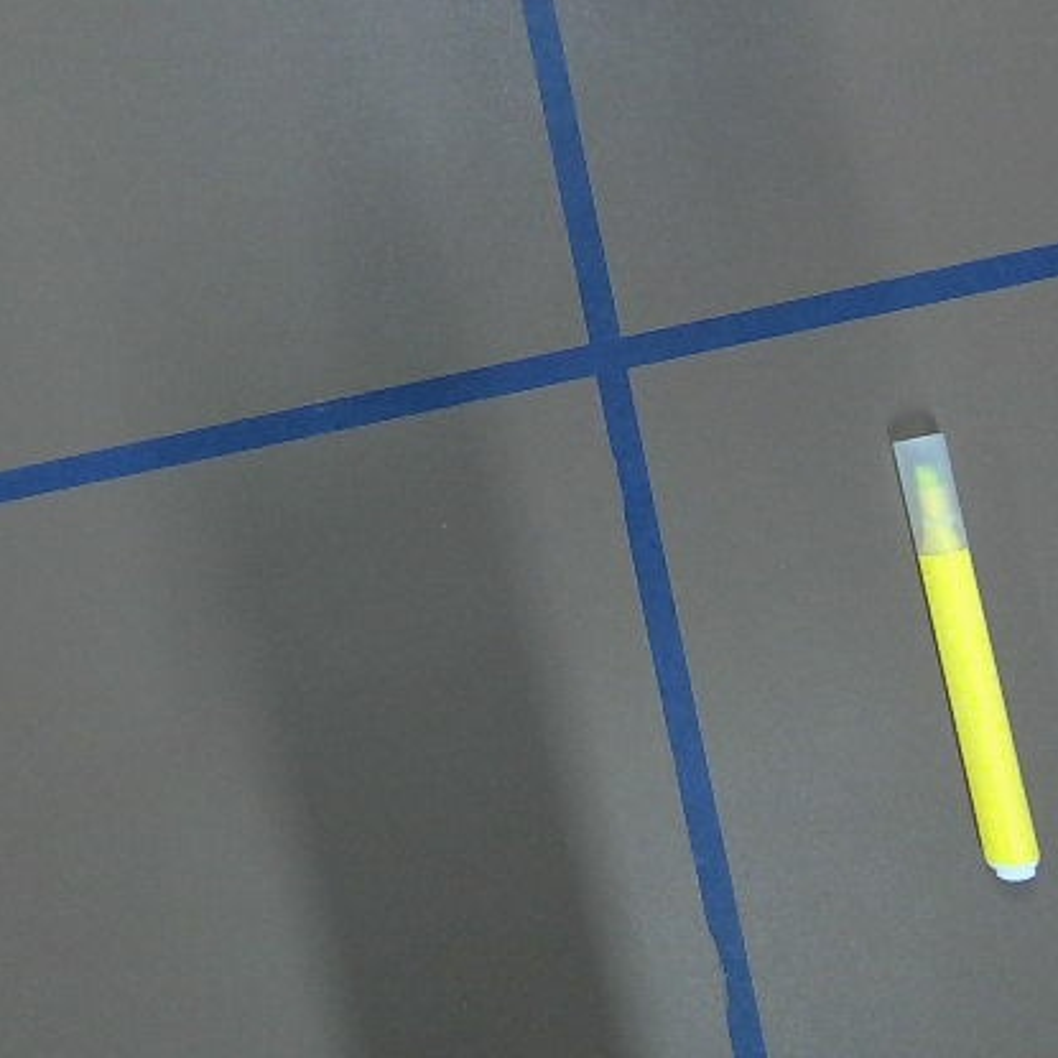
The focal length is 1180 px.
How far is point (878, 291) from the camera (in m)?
0.36
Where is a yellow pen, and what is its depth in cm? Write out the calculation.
Pixel: (921, 457)
Endpoints: (916, 436), (1018, 881)
Size in pixels = √((1018 - 916)² + (881 - 436)²) = 457 px
Real size ≈ 13.4 cm
Distance = focal length · real size / size in pixels = 1180 · 13.4 / 457 = 34.6 cm
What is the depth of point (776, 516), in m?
0.37
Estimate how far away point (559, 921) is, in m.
0.37
